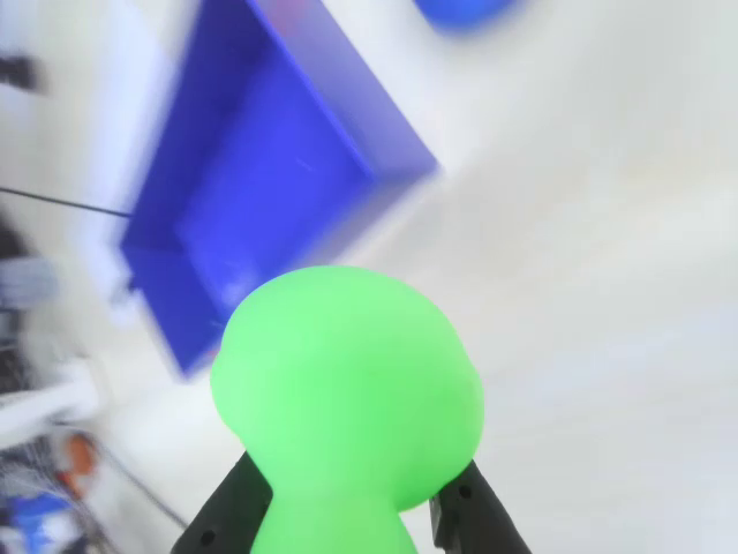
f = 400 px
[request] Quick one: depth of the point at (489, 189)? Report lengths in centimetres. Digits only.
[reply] 18
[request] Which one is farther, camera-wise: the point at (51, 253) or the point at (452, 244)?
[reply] point at (51, 253)
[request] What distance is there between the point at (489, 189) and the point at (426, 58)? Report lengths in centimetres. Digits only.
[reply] 7
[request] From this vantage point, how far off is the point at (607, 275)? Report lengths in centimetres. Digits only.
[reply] 16
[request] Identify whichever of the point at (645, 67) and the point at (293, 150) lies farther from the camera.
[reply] point at (293, 150)
